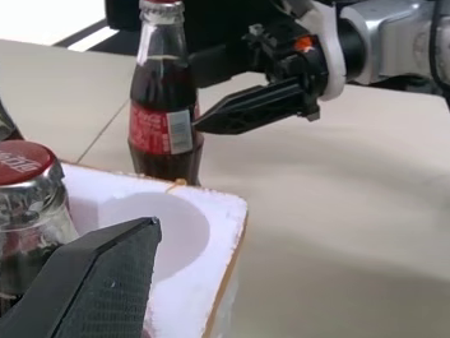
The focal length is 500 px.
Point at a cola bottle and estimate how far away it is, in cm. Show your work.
Pixel: (163, 138)
Edges: (131, 89), (195, 89)
Apparent size = 195 - 131 = 64 px
True size ≈ 4.5 cm
Distance from the camera = focal length × true size / apparent size = 500 × 4.5 / 64 = 35.2 cm
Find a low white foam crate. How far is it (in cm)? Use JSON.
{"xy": [194, 285], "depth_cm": 23.2}
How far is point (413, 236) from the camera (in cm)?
43.6
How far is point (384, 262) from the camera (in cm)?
40.2
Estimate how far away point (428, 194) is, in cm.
49.6
